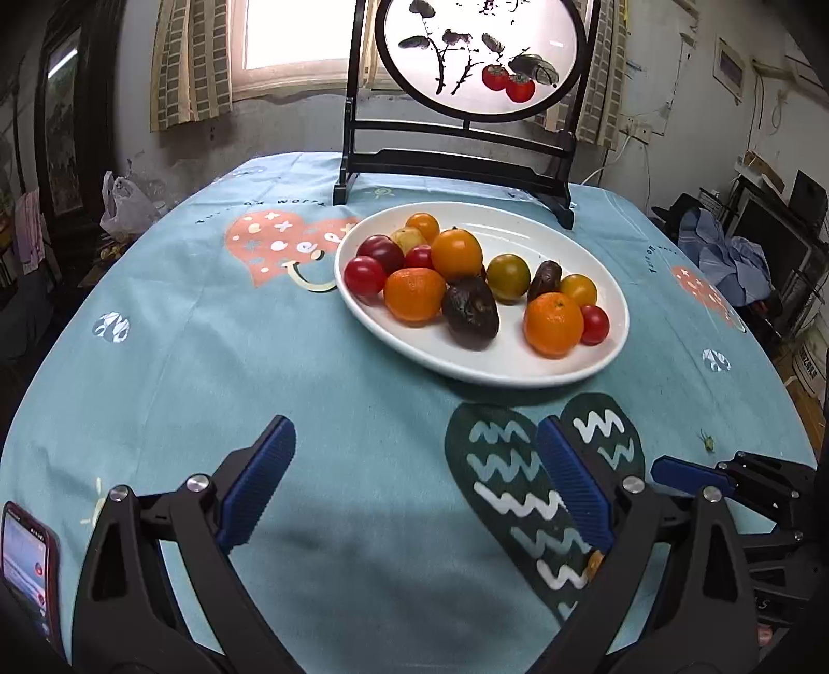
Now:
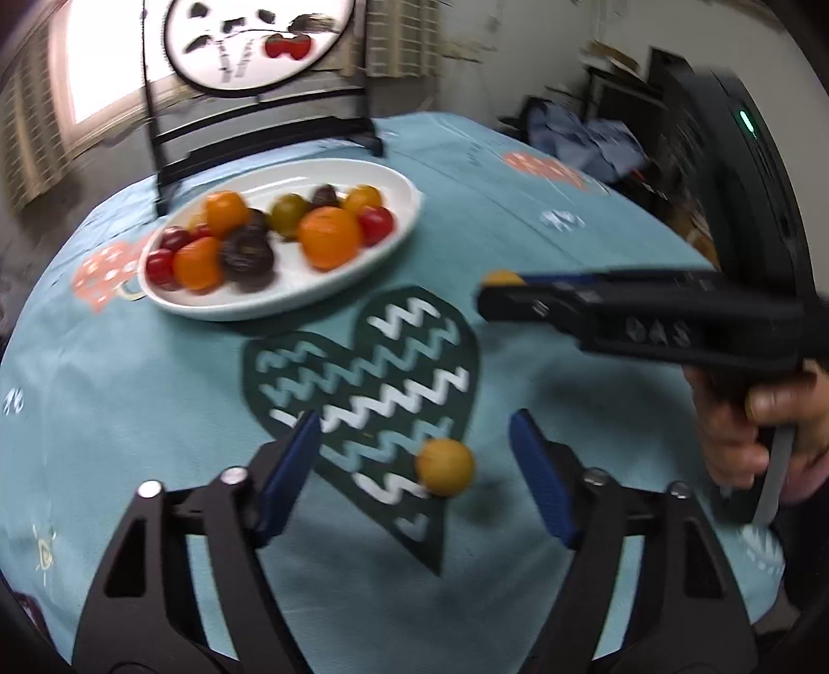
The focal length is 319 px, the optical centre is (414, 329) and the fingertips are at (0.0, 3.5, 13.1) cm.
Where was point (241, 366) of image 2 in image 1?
[447, 427]
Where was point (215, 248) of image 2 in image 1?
[440, 288]
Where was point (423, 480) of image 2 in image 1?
[587, 576]
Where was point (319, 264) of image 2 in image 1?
[538, 346]
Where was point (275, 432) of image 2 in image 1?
[476, 506]
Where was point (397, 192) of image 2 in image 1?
[608, 292]
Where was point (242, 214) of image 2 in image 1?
[477, 264]
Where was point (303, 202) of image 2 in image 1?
[527, 270]
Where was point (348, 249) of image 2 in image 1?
[569, 343]
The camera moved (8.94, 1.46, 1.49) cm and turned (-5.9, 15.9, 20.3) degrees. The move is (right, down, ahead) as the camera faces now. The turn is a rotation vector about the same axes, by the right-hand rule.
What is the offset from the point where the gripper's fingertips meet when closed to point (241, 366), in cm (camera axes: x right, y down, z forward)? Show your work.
In image 1: (447, 427)
Lens distortion: too large to triangulate
Estimated depth ~ 16.9 cm
Right of the camera ~ -10.3 cm
Down from the camera ~ 2.2 cm
Offset = (right, down, depth) - fingertips = (-10.3, 2.2, 16.9) - (0.0, 3.5, 13.1) = (-10.3, -1.3, 3.8) cm
Between the fingers? no
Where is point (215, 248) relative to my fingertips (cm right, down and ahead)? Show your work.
In image 1: (440, 288)
Lens distortion: too large to triangulate
Estimated depth ~ 19.5 cm
Right of the camera ~ -14.6 cm
Down from the camera ~ -5.9 cm
Offset = (right, down, depth) - fingertips = (-14.6, -5.9, 19.5) - (0.0, 3.5, 13.1) = (-14.6, -9.4, 6.4) cm
Between the fingers? no
